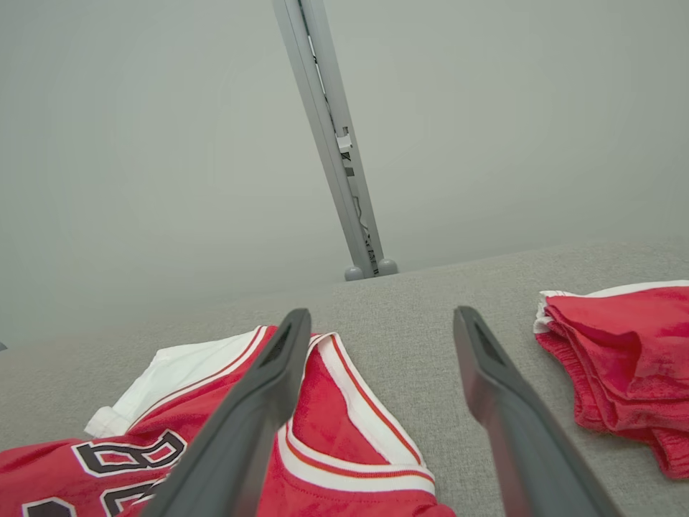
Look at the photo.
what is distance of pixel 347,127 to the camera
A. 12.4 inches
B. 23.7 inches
B
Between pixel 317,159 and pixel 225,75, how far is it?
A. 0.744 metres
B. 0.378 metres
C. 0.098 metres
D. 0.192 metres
D
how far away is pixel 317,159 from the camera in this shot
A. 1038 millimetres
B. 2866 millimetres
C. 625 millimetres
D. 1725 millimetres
C
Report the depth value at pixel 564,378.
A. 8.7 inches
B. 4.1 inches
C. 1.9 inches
A
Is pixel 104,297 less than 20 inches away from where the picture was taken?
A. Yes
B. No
B
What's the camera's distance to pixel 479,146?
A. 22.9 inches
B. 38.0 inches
A
